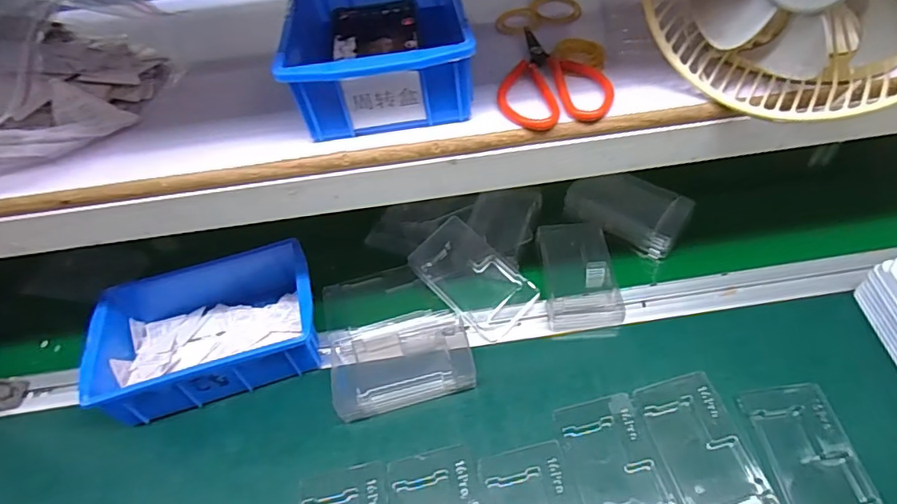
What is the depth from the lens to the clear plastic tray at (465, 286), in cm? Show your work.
Edges: (430, 234), (518, 323)
True size across the view ≈ 13.4 cm
Size in the image = √((518 - 430)² + (323 - 234)²) = 125 px
Focal length ≈ 520 px
Depth = focal length × true size / size in the image = 520 × 13.4 / 125 = 55.7 cm
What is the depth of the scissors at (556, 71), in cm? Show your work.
Edges: (512, 68), (601, 120)
True size across the view ≈ 8.3 cm
Size in the image = √((601 - 512)² + (120 - 68)²) = 103 px
Depth = focal length × true size / size in the image = 520 × 8.3 / 103 = 41.9 cm
